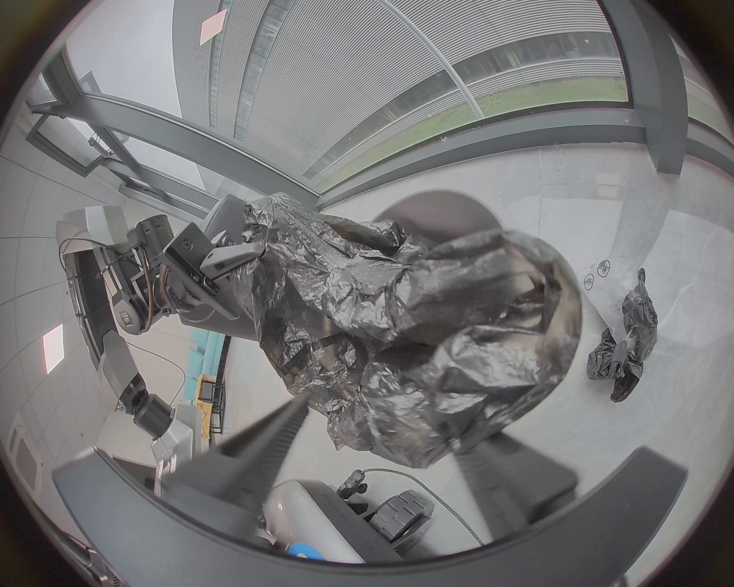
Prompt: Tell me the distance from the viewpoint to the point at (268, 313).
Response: 6.1 in

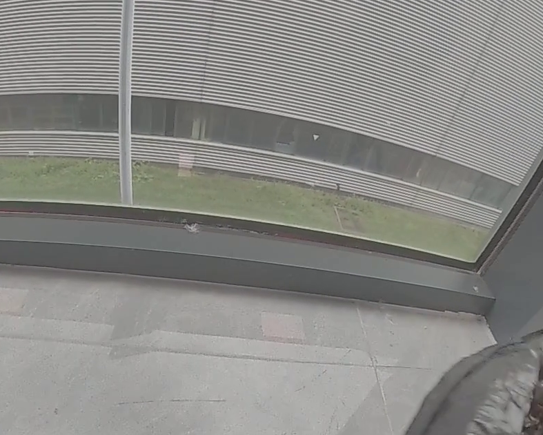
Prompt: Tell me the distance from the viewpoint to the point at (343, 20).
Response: 16.7 in

